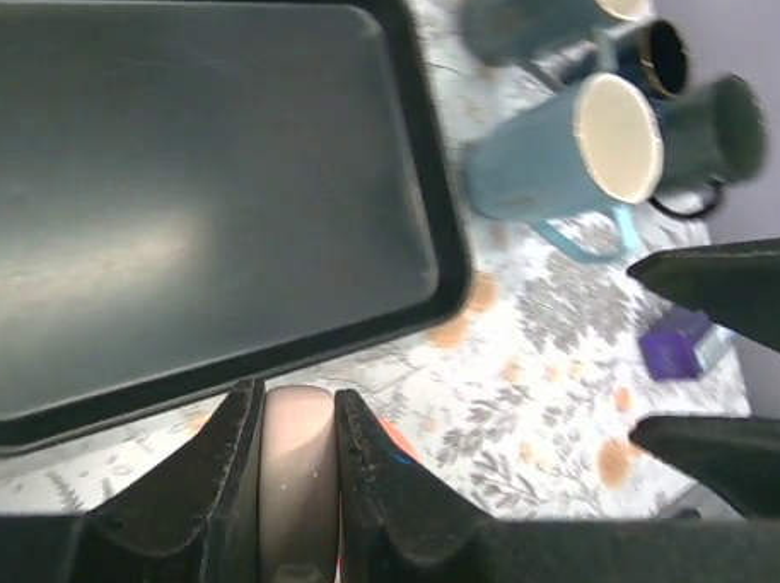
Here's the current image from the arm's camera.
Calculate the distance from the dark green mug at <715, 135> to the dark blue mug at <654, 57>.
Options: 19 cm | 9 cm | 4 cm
9 cm
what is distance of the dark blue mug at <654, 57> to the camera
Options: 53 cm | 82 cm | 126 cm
53 cm
